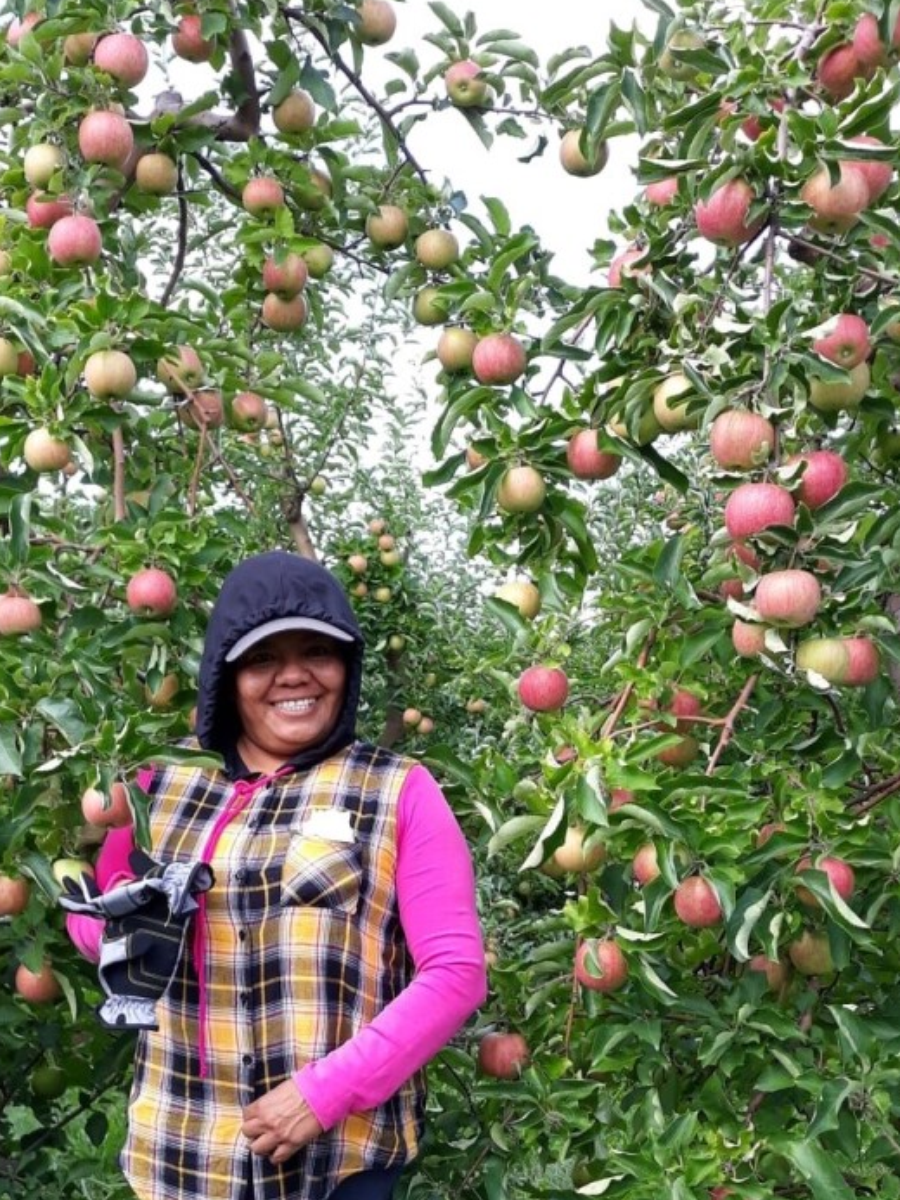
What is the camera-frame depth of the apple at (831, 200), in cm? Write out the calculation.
Opposite edges: (800, 196), (869, 196)
Real size parallel to the image plane ~ 7.5 cm
Apparent size = 869 - 800 = 69 px
Focal length ~ 1490 px
Distance from the camera = focal length * real size / apparent size = 1490 * 7.5 / 69 = 162.0 cm
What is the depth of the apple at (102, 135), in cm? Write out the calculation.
Opposite edges: (106, 109), (106, 166)
Real size parallel to the image plane ~ 8.1 cm
Apparent size = 166 - 109 = 57 px
Distance from the camera = focal length * real size / apparent size = 1490 * 8.1 / 57 = 211.7 cm
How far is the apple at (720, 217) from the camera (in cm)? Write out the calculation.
Opposite edges: (730, 180), (730, 247)
Real size parallel to the image plane ~ 7.3 cm
Apparent size = 247 - 180 = 67 px
Distance from the camera = focal length * real size / apparent size = 1490 * 7.3 / 67 = 162.3 cm
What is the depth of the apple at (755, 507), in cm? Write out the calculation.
Opposite edges: (723, 509), (796, 509)
Real size parallel to the image plane ~ 8.0 cm
Apparent size = 796 - 723 = 73 px
Distance from the camera = focal length * real size / apparent size = 1490 * 8.0 / 73 = 163.3 cm
